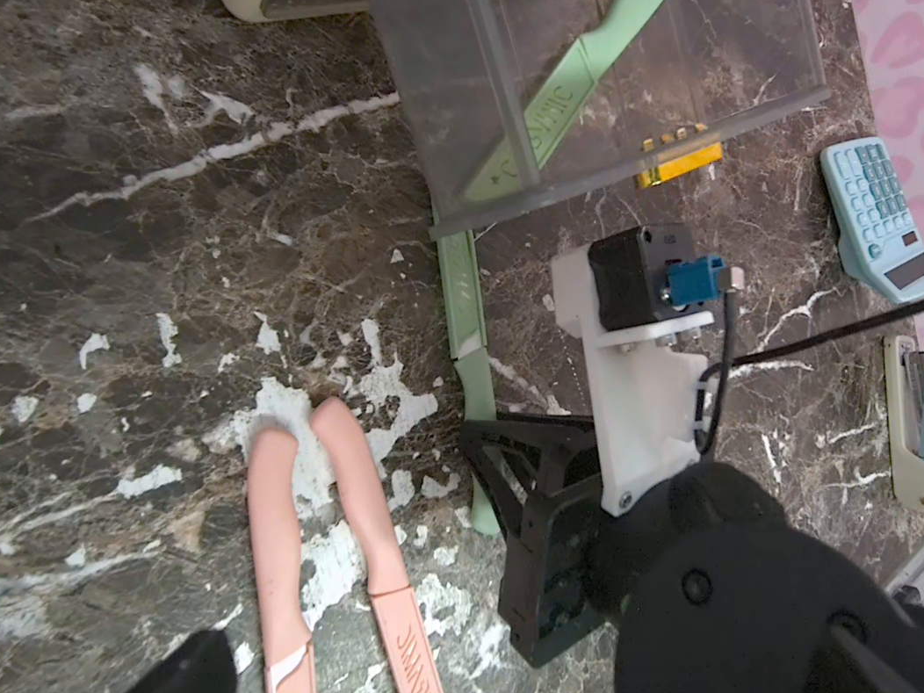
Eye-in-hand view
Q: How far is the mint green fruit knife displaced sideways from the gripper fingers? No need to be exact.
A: Right 38mm.
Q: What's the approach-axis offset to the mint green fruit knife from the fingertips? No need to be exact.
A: Roughly 215mm.
